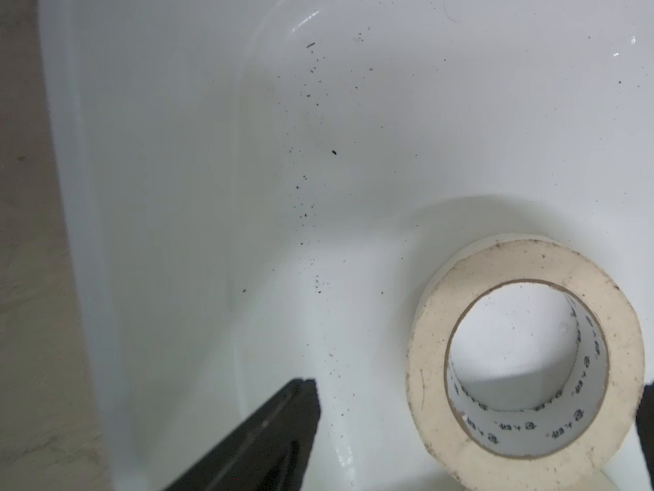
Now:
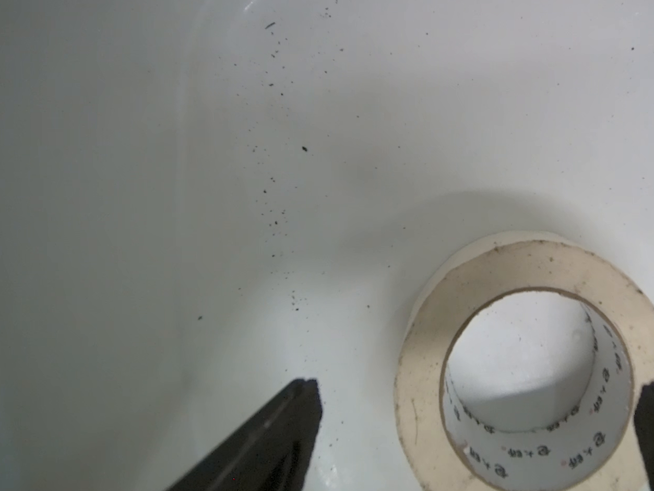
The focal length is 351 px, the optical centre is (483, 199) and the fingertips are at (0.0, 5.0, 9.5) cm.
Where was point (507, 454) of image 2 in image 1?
[498, 427]
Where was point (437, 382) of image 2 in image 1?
[443, 356]
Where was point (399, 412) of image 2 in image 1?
[409, 380]
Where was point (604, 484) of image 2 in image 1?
[580, 452]
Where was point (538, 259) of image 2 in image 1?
[532, 255]
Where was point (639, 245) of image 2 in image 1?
[620, 250]
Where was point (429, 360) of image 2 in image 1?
[437, 337]
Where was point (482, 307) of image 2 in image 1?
[484, 294]
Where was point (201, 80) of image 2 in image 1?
[251, 88]
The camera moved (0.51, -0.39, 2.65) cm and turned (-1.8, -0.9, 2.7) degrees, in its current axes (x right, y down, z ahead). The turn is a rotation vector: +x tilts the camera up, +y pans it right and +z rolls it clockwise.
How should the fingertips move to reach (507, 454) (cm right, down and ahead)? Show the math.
In image 1: (498, 427)
Lens distortion: small
Corrected for the turn = (498, 427) rotated by (1.8, 0.9, -2.7) degrees = (513, 411)
Disparity in y = 411 − 454 = -43 px
Pixels from centre = 411 − 199 = 212 px
Depth = (focal length × move down − pixels from centre × move ahead) ÷ disparity = (351 × (-0.39) − 212 × 2.65) ÷ (-43) = (-136.89 − 561.8) ÷ (-43) = -698.69 ÷ (-43) = 16.2 cm
Right of the camera ≈ 1.1 cm
Down from the camera ≈ 11.0 cm
From the fingertips = (right, down, depth) − fingertips = (1.1, 11.0, 16.2) − (0.0, 5.0, 9.5) = (1.1, 6.0, 6.7) cm
Is that point where the fingertips would close? no
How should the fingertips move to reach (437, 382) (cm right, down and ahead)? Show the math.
In image 1: (443, 356)
Lens distortion: small
Corrected for the turn = (443, 356) rotated by (1.8, 0.9, -2.7) degrees = (456, 344)
Disparity in y = 344 − 382 = -38 px
Pixels from centre = 344 − 199 = 145 px
Depth = (focal length × move down − pixels from centre × move ahead) ÷ disparity = (351 × (-0.39) − 145 × 2.65) ÷ (-38) = (-136.89 − 384.25) ÷ (-38) = -521.14 ÷ (-38) = 13.7 cm
Right of the camera ≈ -1.8 cm
Down from the camera ≈ 6.7 cm
From the fingertips = (right, down, depth) − fingertips = (-1.8, 6.7, 13.7) − (0.0, 5.0, 9.5) = (-1.8, 1.7, 4.2) cm
Is that point where the fingertips would close? no
